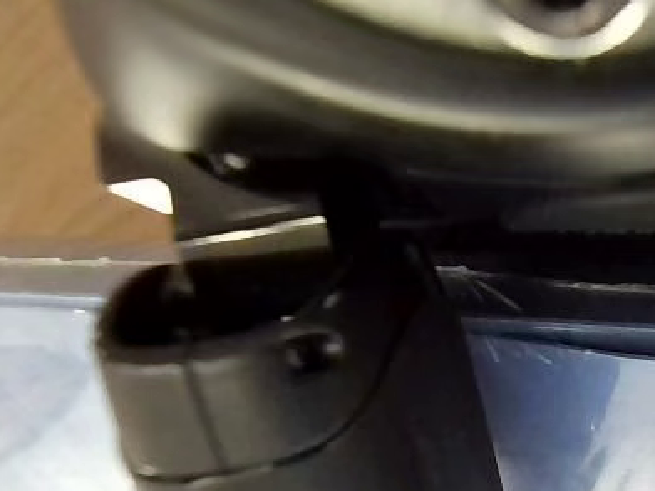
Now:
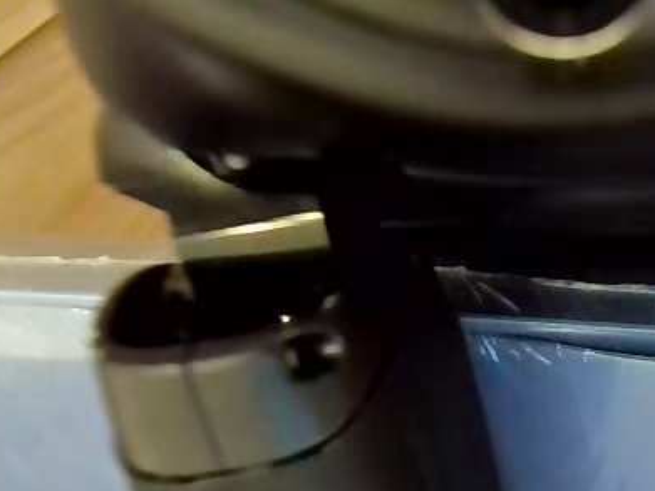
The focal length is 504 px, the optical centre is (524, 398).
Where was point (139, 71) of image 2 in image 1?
on the gripper
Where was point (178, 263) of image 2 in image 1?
on the gripper
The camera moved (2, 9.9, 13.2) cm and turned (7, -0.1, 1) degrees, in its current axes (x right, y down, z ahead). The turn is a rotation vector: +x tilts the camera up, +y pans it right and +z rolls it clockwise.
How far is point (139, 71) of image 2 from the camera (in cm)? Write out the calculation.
Same point in image 1: it moves with the camera, so can't triangulate
Estimated depth ≈ 4.7 cm
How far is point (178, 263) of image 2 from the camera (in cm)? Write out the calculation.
Same point in image 1: it moves with the camera, so can't triangulate
Estimated depth ≈ 5.4 cm
